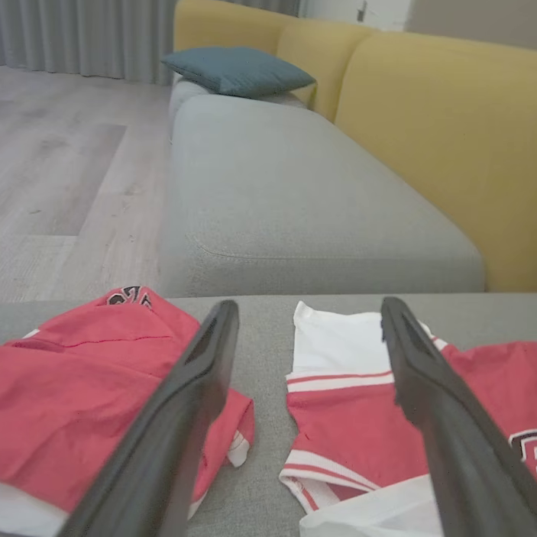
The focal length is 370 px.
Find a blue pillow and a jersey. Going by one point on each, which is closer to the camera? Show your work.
Blue pillow: pixel (234, 69), depth ≈ 143.8 cm
Jersey: pixel (505, 399), depth ≈ 32.0 cm
Comparison: 32.0 < 143.8
Answer: jersey
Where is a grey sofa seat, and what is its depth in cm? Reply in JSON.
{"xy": [292, 186], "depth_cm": 70.6}
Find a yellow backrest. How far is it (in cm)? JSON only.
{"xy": [505, 139], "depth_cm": 71.4}
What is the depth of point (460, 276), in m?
0.673
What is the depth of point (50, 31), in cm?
272.6
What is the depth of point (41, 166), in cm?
142.5
